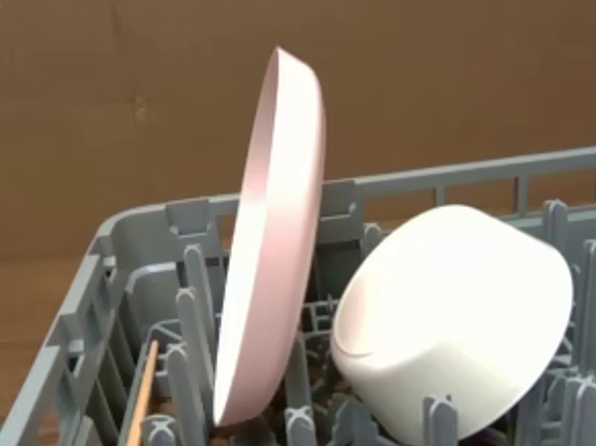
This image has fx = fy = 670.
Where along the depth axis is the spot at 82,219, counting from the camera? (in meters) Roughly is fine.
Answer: 0.63m.
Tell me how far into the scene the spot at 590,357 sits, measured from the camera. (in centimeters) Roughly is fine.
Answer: 38cm.
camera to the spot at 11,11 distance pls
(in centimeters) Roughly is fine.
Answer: 55cm.
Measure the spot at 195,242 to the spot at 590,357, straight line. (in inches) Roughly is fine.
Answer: 10in.
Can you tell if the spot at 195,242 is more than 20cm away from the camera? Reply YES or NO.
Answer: YES.
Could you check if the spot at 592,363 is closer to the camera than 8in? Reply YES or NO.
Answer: NO.
